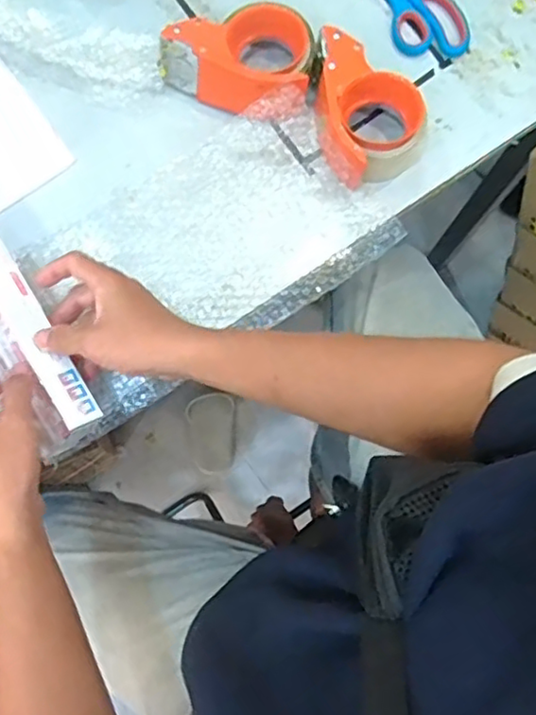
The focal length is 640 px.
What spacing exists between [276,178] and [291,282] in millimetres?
108

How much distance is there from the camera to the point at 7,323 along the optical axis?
531 millimetres

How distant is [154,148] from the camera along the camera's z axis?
644 millimetres

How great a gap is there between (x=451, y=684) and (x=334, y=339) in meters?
0.252

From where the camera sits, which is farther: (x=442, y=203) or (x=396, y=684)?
(x=442, y=203)

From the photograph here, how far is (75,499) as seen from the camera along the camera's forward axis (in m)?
0.720

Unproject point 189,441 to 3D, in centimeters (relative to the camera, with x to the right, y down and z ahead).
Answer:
(-16.2, 17.2, 131.0)

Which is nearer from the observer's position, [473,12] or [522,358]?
[522,358]

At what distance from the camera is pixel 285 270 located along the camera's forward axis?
0.625 meters

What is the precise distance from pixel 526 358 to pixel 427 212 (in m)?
1.197

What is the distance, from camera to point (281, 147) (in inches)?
25.01

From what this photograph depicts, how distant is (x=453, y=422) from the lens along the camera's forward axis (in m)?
0.415

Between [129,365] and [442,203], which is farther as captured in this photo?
[442,203]

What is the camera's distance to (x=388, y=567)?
317mm

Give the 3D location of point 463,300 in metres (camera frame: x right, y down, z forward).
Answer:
(0.434, -0.127, 1.419)

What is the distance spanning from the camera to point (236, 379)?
481 millimetres

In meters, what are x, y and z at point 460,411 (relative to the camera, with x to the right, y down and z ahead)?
(0.124, 0.035, 0.411)

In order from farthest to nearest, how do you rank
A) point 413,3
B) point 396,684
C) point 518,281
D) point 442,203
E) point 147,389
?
1. point 442,203
2. point 518,281
3. point 413,3
4. point 147,389
5. point 396,684

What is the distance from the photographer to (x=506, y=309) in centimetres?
97.9

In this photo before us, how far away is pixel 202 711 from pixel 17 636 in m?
0.143

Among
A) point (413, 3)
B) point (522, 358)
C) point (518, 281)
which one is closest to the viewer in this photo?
point (522, 358)

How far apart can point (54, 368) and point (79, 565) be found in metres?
0.223

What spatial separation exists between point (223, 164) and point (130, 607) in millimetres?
441
